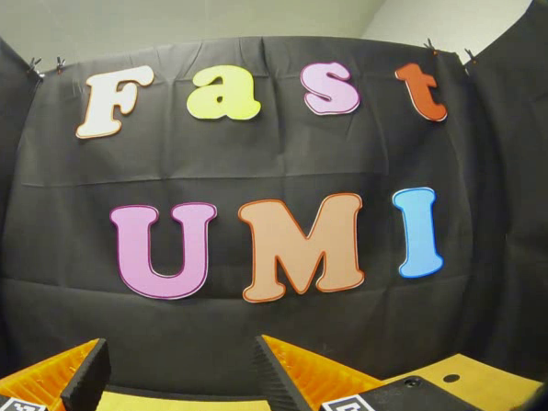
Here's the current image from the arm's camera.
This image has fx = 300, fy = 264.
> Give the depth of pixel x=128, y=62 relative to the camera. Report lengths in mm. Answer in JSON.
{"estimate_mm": 852}
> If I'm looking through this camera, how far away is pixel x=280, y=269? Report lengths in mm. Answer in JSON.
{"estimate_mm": 726}
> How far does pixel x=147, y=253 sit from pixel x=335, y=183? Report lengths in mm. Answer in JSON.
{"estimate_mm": 547}
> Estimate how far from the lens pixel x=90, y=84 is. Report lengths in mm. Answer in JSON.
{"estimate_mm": 821}
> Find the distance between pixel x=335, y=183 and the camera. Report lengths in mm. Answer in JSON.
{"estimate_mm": 778}
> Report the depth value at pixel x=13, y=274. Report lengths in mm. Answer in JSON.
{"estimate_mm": 622}
